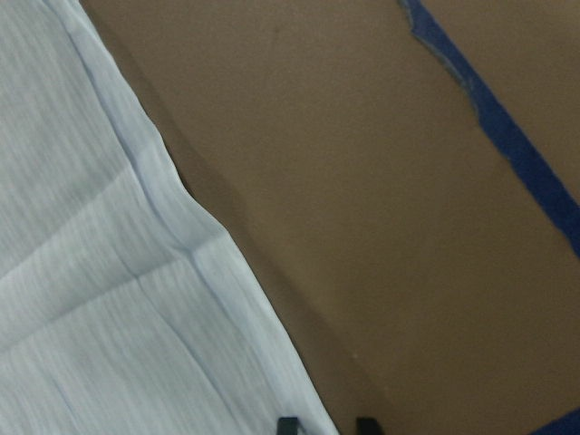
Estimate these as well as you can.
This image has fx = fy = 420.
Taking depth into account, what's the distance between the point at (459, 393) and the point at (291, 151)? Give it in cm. About 10.6 centimeters
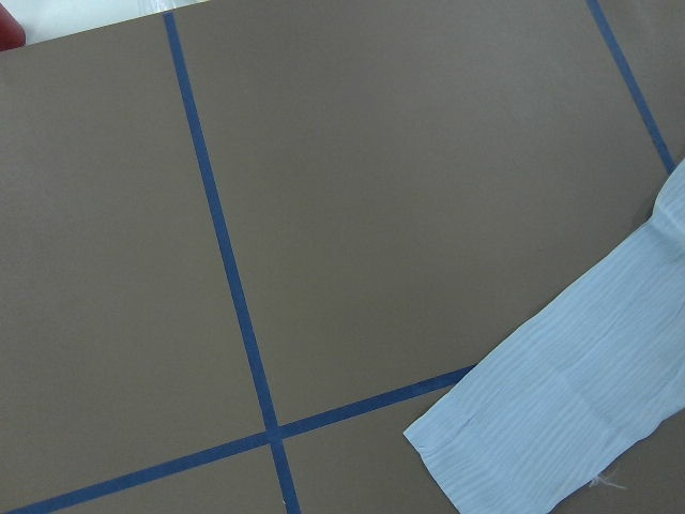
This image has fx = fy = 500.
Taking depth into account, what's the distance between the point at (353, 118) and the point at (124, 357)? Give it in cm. About 28.3 centimeters
